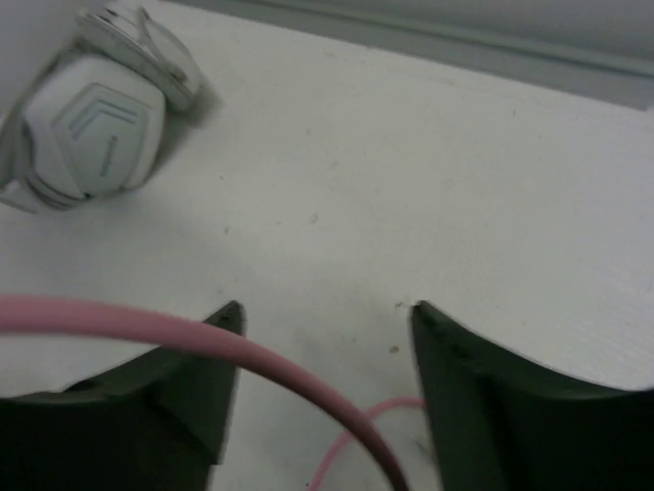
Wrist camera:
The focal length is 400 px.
[INFO] depth reading for pixel (559, 330): 206 mm
[INFO] depth reading for pixel (301, 446): 219 mm
[INFO] depth reading for pixel (440, 262): 242 mm
[INFO] depth reading for pixel (259, 423): 232 mm
[INFO] depth reading for pixel (95, 226): 352 mm
